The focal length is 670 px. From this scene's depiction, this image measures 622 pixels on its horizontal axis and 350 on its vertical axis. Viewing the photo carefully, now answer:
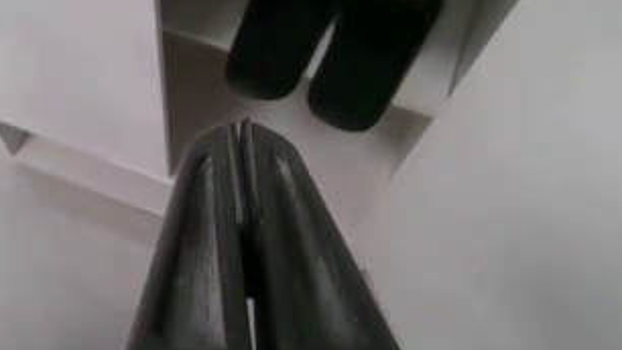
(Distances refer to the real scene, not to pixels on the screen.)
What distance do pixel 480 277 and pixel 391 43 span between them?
252mm

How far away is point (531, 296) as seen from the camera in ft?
1.931

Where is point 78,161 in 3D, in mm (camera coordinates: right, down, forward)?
(-364, -21, 1005)

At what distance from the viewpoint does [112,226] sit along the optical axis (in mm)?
1016

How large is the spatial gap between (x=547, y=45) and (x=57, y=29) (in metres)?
0.436

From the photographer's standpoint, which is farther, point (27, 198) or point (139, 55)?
point (27, 198)

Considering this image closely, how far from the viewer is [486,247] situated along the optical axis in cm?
62.0

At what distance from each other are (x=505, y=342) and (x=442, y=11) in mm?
350

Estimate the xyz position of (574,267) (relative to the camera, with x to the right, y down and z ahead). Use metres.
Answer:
(0.187, 0.067, 0.526)

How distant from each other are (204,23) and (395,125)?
0.354 m

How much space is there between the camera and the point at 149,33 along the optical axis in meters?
0.597

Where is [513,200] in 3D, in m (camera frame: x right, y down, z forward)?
(0.155, 0.020, 0.563)

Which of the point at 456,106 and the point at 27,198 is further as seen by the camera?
the point at 27,198

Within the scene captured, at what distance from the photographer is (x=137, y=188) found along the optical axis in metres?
1.005

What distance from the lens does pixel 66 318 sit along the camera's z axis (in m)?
0.960

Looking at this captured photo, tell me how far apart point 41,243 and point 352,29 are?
590 mm

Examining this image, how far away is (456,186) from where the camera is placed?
0.629 metres

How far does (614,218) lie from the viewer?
0.472 meters

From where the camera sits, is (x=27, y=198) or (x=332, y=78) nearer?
(x=332, y=78)

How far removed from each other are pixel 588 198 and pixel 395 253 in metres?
0.325

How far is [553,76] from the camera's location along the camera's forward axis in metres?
0.474
